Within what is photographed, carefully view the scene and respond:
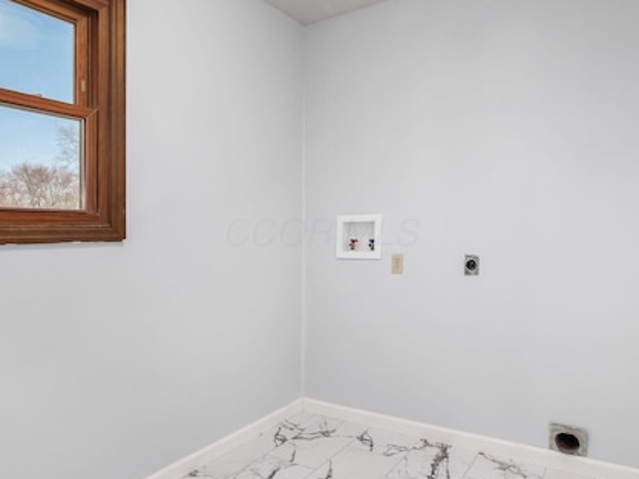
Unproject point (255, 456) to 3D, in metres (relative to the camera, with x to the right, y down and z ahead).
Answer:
(-0.33, 1.13, 2.51)

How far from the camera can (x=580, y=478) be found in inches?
88.4

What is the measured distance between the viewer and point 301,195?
3.17 metres

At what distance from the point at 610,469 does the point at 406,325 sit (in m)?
1.15

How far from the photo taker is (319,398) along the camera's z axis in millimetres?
3131

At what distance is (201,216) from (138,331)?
0.64 m

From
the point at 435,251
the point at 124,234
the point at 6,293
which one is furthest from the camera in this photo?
the point at 435,251

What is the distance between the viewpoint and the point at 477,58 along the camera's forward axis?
99.7 inches

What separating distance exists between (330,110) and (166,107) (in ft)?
3.80

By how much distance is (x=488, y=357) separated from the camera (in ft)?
8.29

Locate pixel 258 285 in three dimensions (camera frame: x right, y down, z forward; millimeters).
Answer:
(-361, 270, 2826)

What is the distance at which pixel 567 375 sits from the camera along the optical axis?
2.31m

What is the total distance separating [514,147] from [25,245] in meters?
2.24

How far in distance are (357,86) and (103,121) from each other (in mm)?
1553

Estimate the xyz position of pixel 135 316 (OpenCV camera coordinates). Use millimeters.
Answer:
(-811, 337, 2120)

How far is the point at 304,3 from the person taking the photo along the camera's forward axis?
287 cm

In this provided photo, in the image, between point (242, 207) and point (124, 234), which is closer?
point (124, 234)

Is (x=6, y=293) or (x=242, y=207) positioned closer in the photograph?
(x=6, y=293)

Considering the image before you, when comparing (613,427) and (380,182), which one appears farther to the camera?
(380,182)

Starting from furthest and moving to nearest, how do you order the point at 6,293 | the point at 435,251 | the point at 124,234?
the point at 435,251
the point at 124,234
the point at 6,293

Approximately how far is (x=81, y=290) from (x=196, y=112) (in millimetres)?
1021

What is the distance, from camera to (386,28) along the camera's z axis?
9.26ft

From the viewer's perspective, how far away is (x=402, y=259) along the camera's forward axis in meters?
2.80
